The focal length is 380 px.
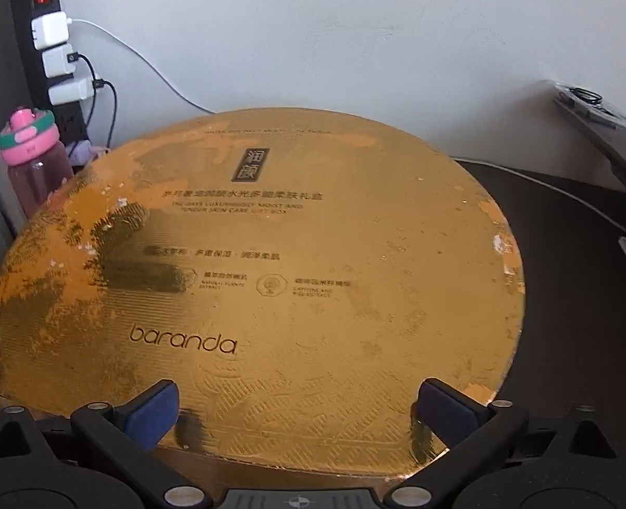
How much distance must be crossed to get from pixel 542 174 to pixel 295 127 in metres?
0.42

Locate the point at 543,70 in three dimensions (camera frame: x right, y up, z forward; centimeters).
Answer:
(32.1, 26.4, 42.8)

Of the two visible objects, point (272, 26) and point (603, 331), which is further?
point (272, 26)

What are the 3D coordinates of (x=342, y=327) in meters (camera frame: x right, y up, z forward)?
(0.014, -0.034, 0.177)

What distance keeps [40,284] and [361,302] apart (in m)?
0.20

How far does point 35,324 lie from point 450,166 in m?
0.30

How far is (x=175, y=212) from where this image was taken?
24.5 cm

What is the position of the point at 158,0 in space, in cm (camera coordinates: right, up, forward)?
(-21.4, 37.0, 43.6)

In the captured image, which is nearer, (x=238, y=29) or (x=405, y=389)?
(x=405, y=389)

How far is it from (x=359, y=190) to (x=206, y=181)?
10.9 cm

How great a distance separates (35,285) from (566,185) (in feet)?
2.13

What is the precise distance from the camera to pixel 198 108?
1.794 feet

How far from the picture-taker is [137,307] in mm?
189

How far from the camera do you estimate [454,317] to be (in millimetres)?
179

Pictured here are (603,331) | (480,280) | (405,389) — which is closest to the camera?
(405,389)

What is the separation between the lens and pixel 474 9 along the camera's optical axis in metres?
0.40

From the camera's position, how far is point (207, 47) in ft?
1.58

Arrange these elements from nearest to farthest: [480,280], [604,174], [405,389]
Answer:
[405,389], [480,280], [604,174]

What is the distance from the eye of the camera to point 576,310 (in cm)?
30.3

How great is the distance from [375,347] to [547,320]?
0.724 ft

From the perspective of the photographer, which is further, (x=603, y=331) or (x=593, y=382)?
(x=603, y=331)

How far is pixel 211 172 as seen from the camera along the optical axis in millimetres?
278

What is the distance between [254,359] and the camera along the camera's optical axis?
16.6 cm
